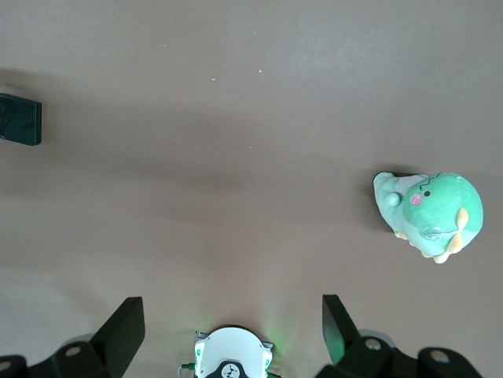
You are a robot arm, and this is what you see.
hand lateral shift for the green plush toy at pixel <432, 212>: 26.5 cm right.
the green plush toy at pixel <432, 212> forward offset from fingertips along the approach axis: 25.9 cm.
